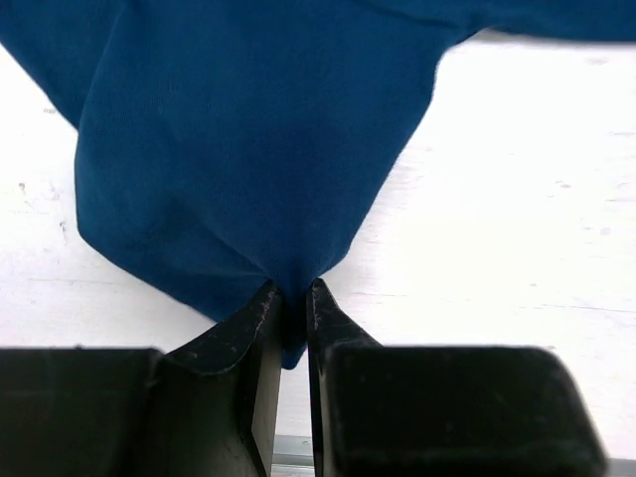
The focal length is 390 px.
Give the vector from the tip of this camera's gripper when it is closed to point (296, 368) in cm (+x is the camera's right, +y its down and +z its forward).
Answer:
(-0.2, 5.2, 6.4)

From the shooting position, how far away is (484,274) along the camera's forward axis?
0.636 ft

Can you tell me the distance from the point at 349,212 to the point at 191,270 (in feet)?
0.268

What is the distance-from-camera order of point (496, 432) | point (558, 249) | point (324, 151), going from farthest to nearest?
point (558, 249) > point (324, 151) > point (496, 432)

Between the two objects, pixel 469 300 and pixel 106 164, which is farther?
pixel 469 300

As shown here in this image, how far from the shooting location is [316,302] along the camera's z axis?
4.44 inches

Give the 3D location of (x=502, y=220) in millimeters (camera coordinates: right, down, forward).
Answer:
(92, -11, 186)

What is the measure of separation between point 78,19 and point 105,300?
133 mm

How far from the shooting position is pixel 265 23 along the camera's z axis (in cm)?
15.6

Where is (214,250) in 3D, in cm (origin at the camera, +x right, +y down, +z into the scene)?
(-4.5, 0.4, 18.5)

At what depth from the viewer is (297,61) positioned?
0.159 m

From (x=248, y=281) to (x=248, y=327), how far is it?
94 mm

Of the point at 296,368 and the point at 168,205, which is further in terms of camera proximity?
the point at 296,368

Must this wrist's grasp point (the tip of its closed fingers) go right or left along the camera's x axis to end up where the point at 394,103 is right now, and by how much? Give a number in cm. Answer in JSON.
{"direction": "right", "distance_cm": 4.1}

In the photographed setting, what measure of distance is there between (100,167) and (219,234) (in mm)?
63

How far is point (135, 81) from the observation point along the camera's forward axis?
16.7 cm

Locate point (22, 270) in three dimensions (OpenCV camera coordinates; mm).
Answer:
(-151, 15, 203)

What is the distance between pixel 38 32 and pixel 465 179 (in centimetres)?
20.1

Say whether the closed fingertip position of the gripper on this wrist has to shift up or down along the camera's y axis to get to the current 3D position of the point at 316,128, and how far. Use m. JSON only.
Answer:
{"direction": "up", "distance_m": 0.065}

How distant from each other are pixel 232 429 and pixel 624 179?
8.06 inches

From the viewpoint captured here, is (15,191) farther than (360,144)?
Yes

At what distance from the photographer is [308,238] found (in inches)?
6.76

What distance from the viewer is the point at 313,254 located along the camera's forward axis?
17.1cm

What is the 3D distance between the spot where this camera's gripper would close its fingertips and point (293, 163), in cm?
5.4

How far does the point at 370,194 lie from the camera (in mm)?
178

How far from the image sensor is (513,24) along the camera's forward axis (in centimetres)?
16.0

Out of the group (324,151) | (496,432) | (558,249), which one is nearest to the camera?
(496,432)
